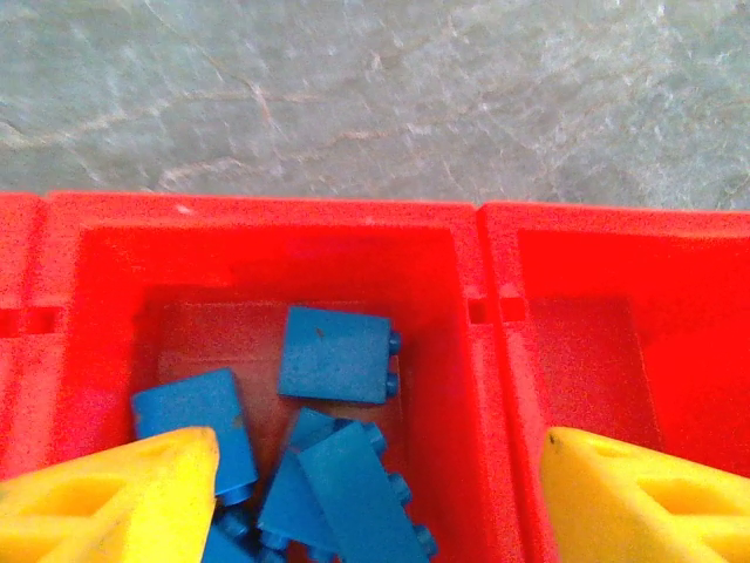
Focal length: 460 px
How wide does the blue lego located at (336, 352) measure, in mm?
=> 37 millimetres.
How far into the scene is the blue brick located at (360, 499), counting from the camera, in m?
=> 0.120 metres.
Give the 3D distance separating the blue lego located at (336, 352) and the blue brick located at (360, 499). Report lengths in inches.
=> 2.1 inches.
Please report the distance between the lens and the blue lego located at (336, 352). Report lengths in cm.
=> 16.3 centimetres.
